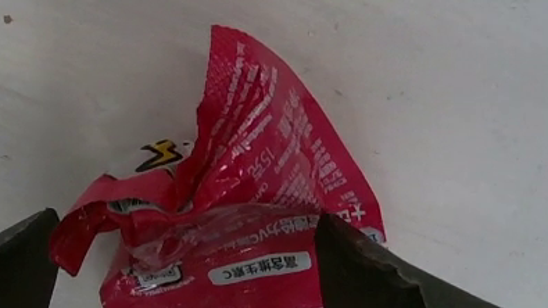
Seen from the wrist camera, the chip bag at pixel [217, 212] is offset from the fingertips by 0.8 centimeters right.
